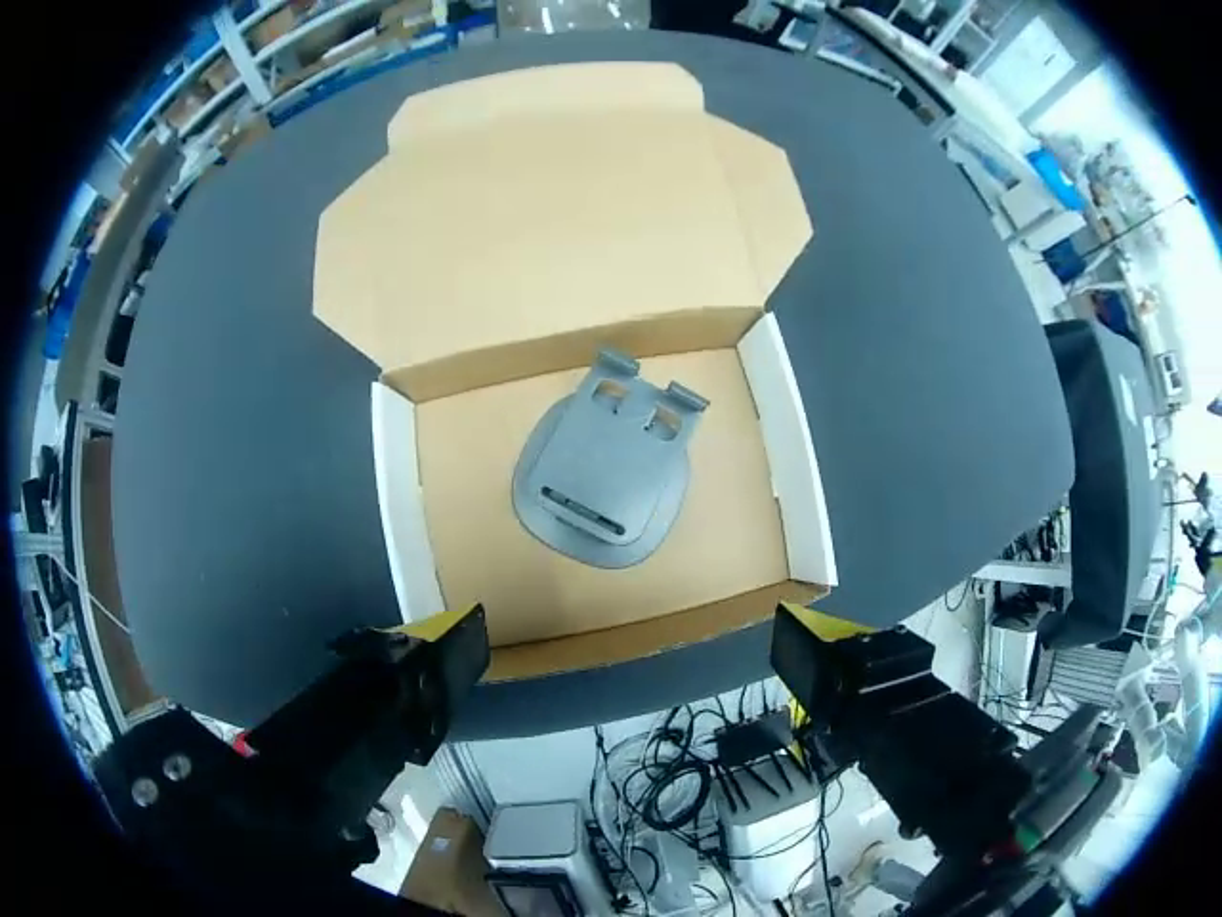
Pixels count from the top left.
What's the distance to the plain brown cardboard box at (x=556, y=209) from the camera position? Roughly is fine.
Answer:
17 cm from the camera.
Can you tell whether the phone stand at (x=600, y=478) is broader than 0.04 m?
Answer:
Yes
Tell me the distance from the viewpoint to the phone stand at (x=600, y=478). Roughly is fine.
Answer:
That's 19 cm.
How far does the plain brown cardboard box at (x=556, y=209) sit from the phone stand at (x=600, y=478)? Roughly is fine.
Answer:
Around 14 cm, point to point.
